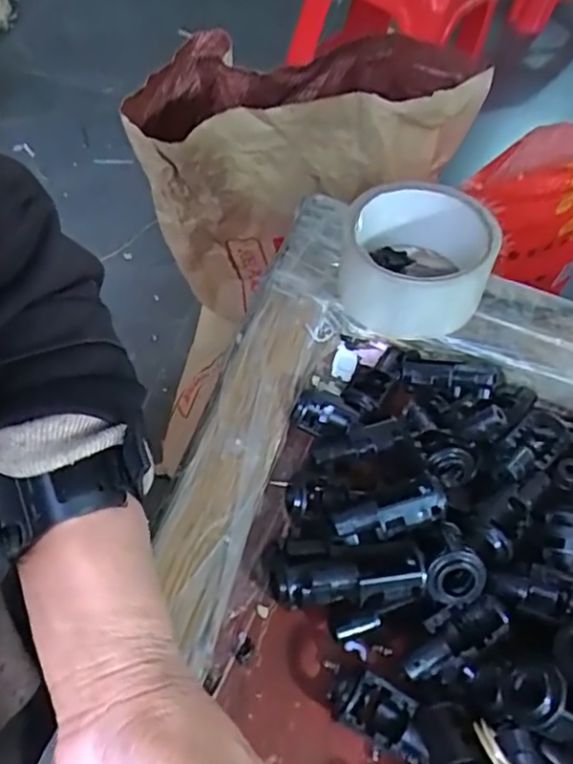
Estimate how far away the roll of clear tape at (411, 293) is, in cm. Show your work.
Opposite edges: (340, 258), (496, 258)
Physical size ≈ 9.6 cm
Apparent size = 496 − 340 = 156 px
Focal length ≈ 620 px
Depth = focal length × physical size / apparent size = 620 × 9.6 / 156 = 38.2 cm
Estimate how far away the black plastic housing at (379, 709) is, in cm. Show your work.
Opposite edges: (335, 682), (408, 728)
Physical size ≈ 4.0 cm
Apparent size = √((408 − 335)² + (728 − 682)²) = 86 px
Depth = focal length × physical size / apparent size = 620 × 4.0 / 86 = 28.8 cm
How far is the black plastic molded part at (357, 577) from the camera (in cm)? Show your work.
Opposite edges: (270, 581), (426, 576)
Physical size ≈ 7.4 cm
Apparent size = √((426 − 270)² + (581 − 576)²) = 156 px
Depth = focal length × physical size / apparent size = 620 × 7.4 / 156 = 29.4 cm
